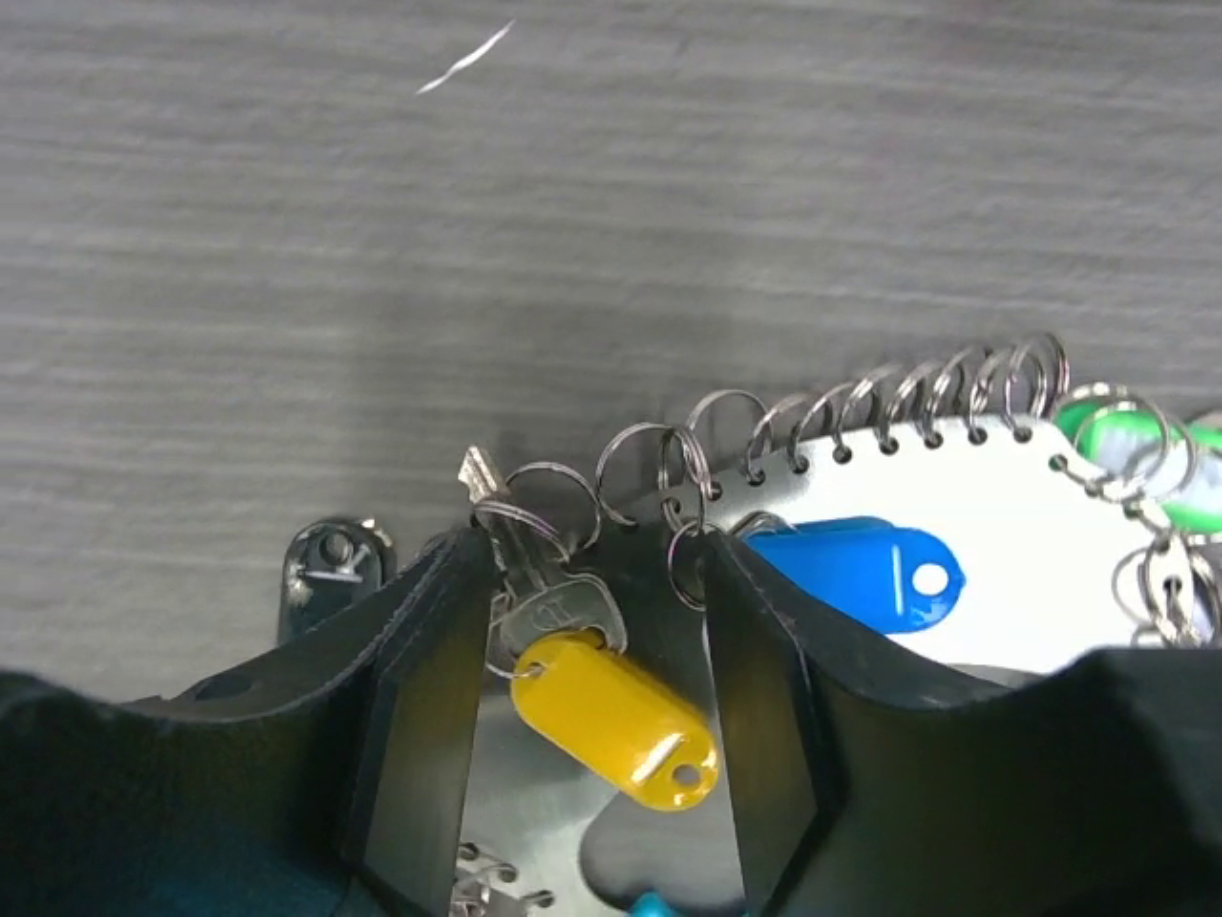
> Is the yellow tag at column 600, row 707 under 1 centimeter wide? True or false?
false
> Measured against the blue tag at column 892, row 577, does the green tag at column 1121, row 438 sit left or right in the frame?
right
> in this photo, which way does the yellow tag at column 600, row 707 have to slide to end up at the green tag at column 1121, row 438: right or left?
right
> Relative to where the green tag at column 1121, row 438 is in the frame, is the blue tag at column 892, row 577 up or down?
down
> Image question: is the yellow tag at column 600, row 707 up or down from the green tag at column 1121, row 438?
down
